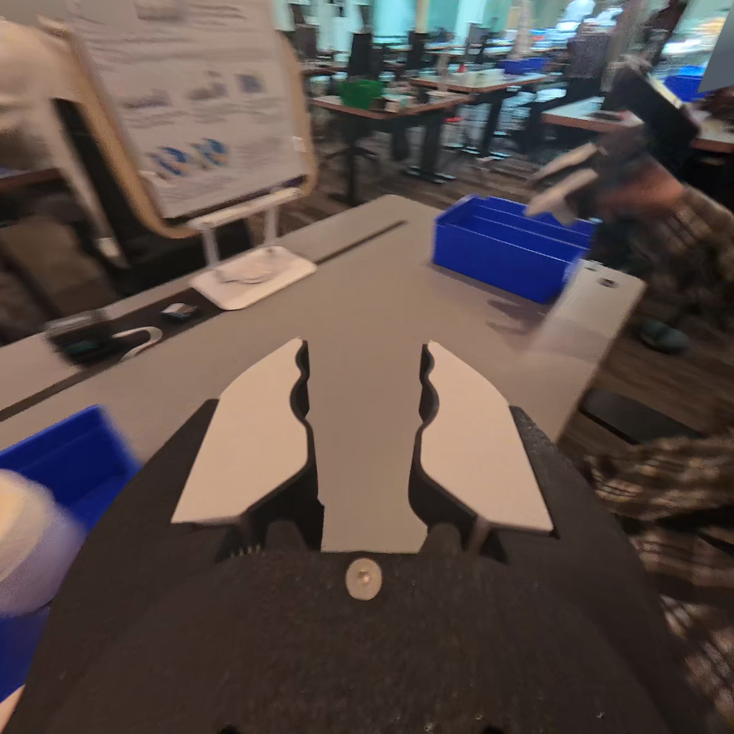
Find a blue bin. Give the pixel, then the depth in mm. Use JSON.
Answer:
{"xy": [67, 457], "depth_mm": 326}

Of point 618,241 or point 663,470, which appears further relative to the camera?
point 618,241

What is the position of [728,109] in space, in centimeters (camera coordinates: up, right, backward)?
(120.1, 169.0, -143.9)

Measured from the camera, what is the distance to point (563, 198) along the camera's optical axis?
17.00 inches

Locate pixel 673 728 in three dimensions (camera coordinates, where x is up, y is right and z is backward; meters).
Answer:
(-0.046, 0.039, -0.039)

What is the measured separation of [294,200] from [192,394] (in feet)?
9.480

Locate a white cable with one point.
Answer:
(156, 334)

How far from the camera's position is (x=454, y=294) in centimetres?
64.7

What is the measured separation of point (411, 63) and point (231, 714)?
589.7 cm

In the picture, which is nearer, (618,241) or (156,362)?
(156,362)

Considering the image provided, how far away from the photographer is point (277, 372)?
103 mm

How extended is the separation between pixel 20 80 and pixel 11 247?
6.984ft

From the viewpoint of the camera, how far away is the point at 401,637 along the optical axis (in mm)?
43

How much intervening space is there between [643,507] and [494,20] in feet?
19.712

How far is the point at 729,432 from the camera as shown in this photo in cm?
38.7

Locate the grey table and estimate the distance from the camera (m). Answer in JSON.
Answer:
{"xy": [357, 286], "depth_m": 0.663}

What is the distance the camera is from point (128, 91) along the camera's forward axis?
38.7 cm

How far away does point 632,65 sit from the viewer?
33.1 centimetres

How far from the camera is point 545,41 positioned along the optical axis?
12.604ft

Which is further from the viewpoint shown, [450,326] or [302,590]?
[450,326]
